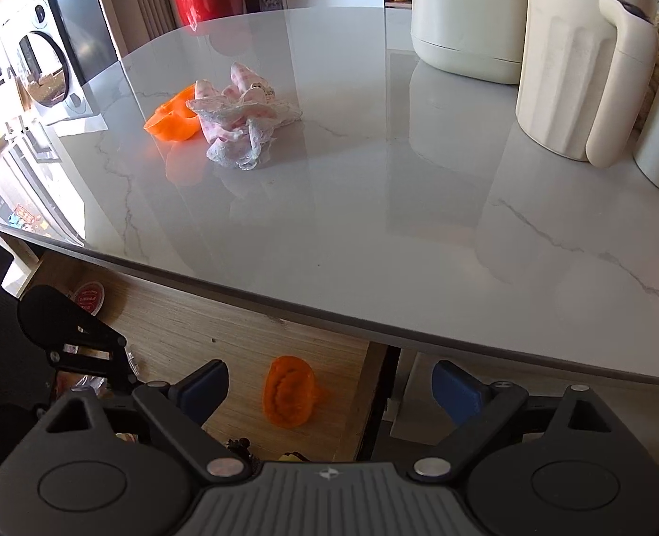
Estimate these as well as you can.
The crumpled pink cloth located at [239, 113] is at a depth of 0.195 m.
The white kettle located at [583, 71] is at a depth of 0.146 m.
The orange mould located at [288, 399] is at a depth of 0.288 m.
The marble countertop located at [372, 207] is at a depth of 0.185 m.
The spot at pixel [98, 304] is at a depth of 0.377 m.
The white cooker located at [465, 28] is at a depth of 0.241 m.
